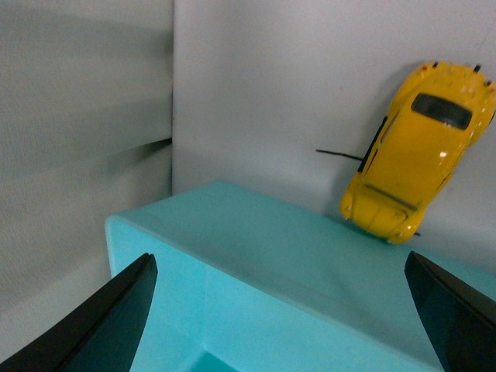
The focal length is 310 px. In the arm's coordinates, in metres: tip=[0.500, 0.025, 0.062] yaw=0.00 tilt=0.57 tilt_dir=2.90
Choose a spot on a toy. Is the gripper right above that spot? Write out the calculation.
Toy: pixel (442, 108)
Spot straight below the gripper: (359, 166)
Error right in the picture ≈ 0.037 m
Error up in the picture ≈ 0.041 m
Picture right, in the arm's axes = (cos(yaw), sin(yaw)) = (cos(0.00), sin(0.00)) = (1.000, 0.000)
Picture up, in the arm's axes = (-sin(yaw), cos(yaw)) = (0.000, 1.000)
Move = error right × picture right + error up × picture up = 0.037 × (1.000, 0.000) + 0.041 × (0.000, 1.000) = (0.037, 0.041) m
Goal = tip + move = (0.500, 0.025) + (0.037, 0.041) = (0.537, 0.066) m
Length of the move = √(0.037² + 0.041²) = 0.055 m
Lined up (within 0.02 m)? 0.055 ≥ 0.02, so no
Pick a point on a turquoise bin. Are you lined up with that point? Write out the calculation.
Turquoise bin: pixel (271, 286)
Spot straight below the gripper: (359, 166)
Error right in the picture ≈ -0.009 m
Error up in the picture ≈ -0.030 m
Picture right, in the arm's axes = (cos(yaw), sin(yaw)) = (cos(0.00), sin(0.00)) = (1.000, 0.000)
Picture up, in the arm's axes = (-sin(yaw), cos(yaw)) = (0.000, 1.000)
Move = error right × picture right + error up × picture up = -0.009 × (1.000, 0.000) + (-0.030) × (0.000, 1.000) = (-0.009, -0.030) m
Goal = tip + move = (0.500, 0.025) + (-0.009, -0.030) = (0.491, -0.005) m
Length of the move = √((-0.009)² + (-0.030)²) = 0.031 m
Lined up (within 0.02 m)? 0.031 ≥ 0.02, so no
